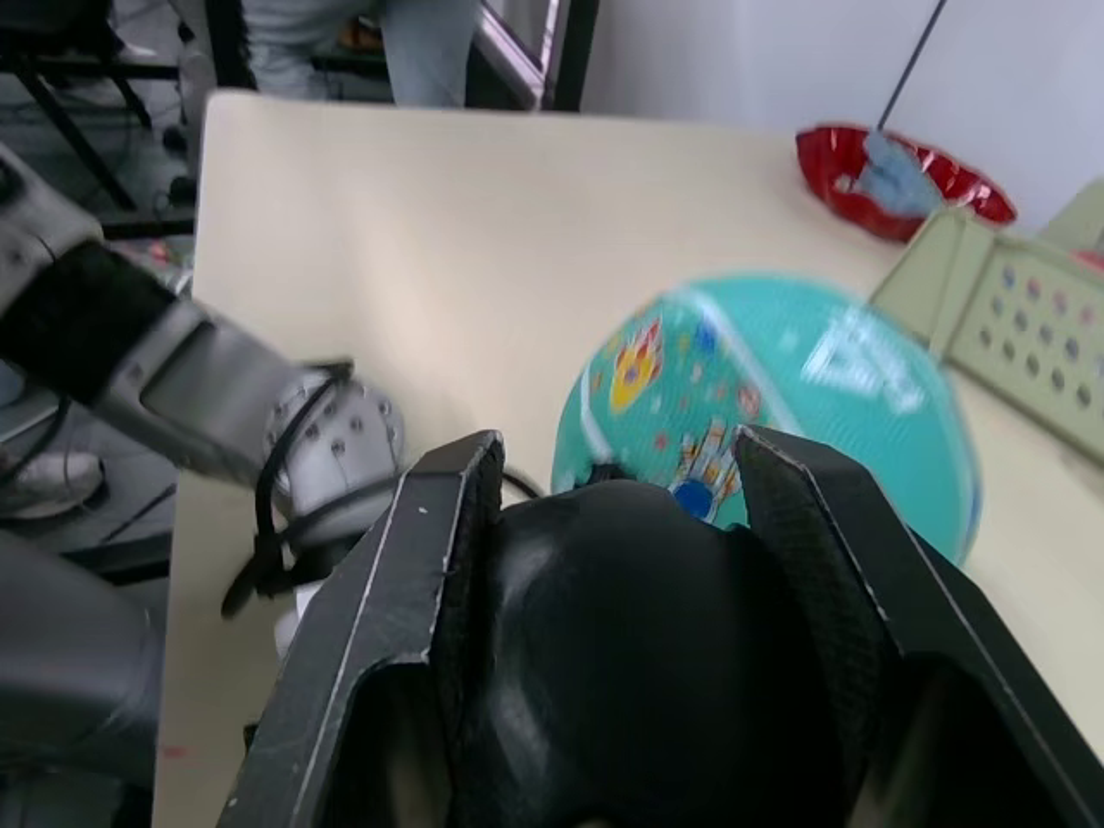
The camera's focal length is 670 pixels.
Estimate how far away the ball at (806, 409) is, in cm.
24.3
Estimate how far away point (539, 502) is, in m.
0.083
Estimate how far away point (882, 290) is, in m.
0.538
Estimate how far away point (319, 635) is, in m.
0.061
